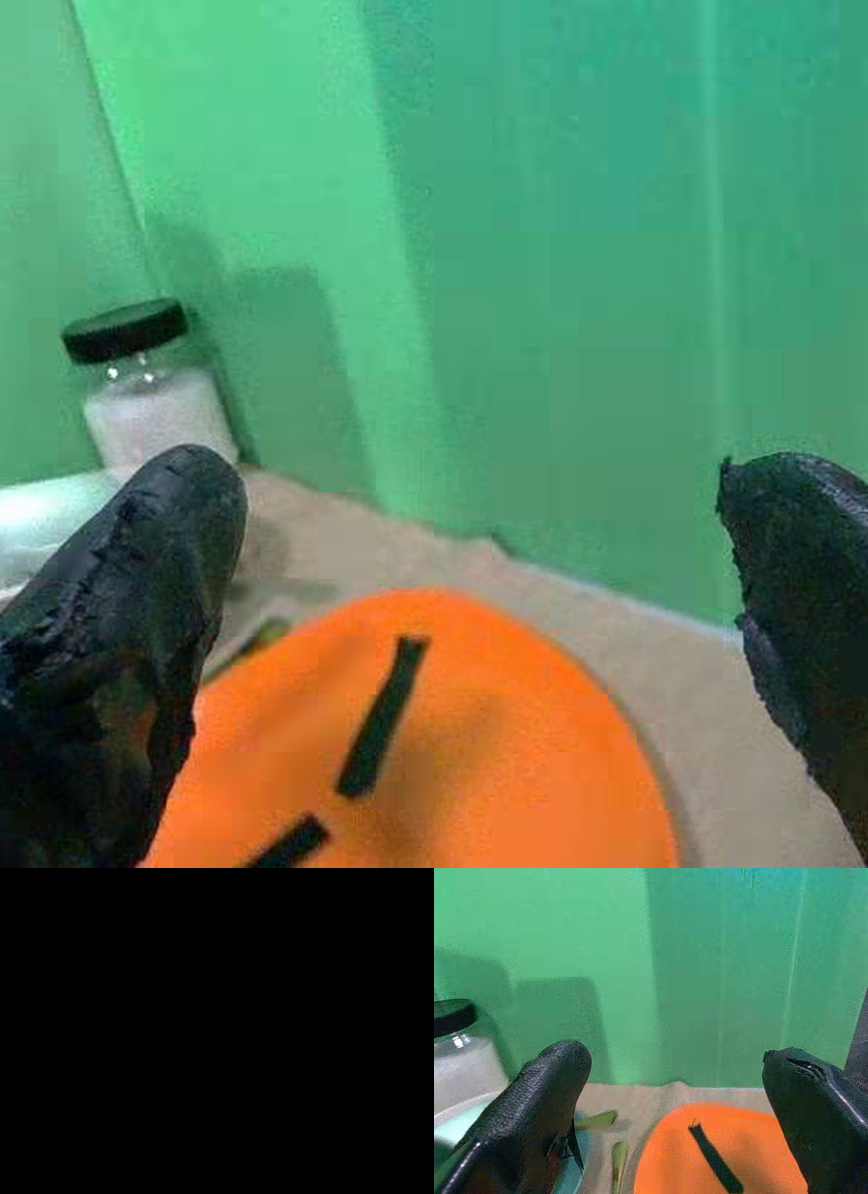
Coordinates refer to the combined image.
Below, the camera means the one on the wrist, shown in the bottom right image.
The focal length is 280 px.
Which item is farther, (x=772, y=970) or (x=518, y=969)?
(x=518, y=969)

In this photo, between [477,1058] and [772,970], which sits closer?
[772,970]

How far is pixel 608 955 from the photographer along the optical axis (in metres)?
0.374

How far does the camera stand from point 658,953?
1.190ft

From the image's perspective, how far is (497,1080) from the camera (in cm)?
43.9

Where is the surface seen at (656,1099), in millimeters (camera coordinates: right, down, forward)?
(4, 103, 415)

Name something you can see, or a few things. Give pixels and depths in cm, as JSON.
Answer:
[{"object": "plate", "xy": [671, 1160], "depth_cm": 31.2}]

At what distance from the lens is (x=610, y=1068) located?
0.446m

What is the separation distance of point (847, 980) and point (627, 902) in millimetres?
288

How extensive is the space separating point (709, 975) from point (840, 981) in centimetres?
16.1

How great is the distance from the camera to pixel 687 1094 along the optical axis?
419 mm

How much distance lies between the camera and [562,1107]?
0.078m

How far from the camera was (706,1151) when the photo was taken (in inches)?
12.70

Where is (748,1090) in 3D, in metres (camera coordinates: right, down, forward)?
(0.144, 0.092, 0.420)

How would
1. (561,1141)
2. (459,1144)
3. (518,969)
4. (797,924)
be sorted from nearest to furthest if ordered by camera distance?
(459,1144) < (561,1141) < (797,924) < (518,969)

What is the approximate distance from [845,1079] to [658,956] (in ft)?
1.040

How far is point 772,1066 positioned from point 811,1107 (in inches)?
0.88

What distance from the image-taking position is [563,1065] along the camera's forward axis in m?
0.078
